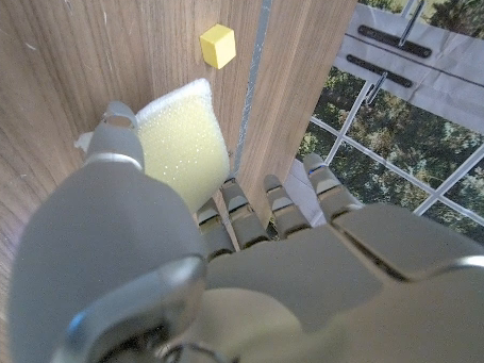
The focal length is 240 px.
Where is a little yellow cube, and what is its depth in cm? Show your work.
Pixel: (219, 44)
Edges: (201, 50), (235, 43)
Size in the image = √((235 − 201)² + (50 − 43)²) = 35 px
Real size ≈ 3.5 cm
Depth = focal length × real size ÷ size in the image = 240 × 3.5 ÷ 35 = 24.0 cm
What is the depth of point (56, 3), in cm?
15.2
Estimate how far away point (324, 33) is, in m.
0.403
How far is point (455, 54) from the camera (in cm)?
35.2
